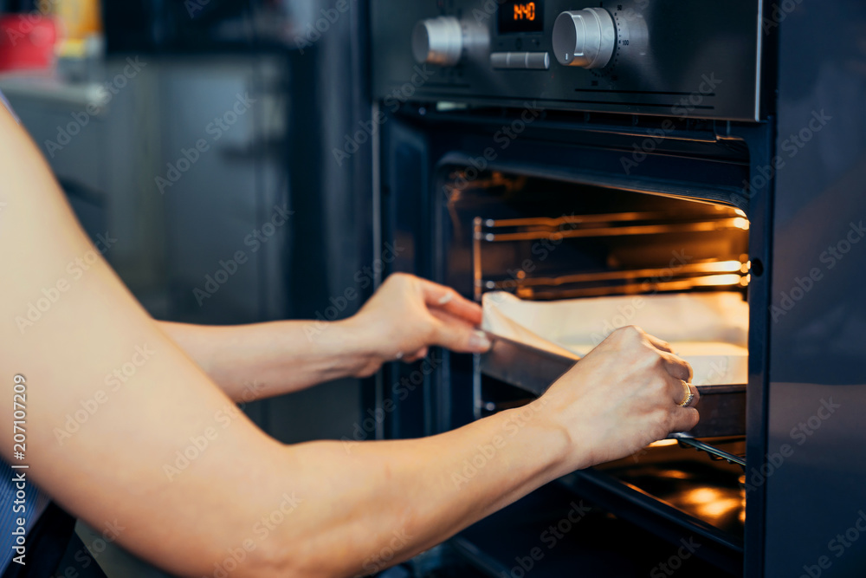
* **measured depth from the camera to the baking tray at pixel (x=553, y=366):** 110 centimeters
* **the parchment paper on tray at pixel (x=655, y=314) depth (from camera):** 119 centimeters
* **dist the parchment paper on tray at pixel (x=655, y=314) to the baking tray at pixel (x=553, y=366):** 14 centimeters
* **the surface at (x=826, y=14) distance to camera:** 85 centimeters
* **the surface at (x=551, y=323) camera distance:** 122 centimeters
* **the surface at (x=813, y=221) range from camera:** 87 centimeters
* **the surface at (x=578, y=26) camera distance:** 94 centimeters
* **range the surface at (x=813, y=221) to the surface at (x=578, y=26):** 21 centimeters
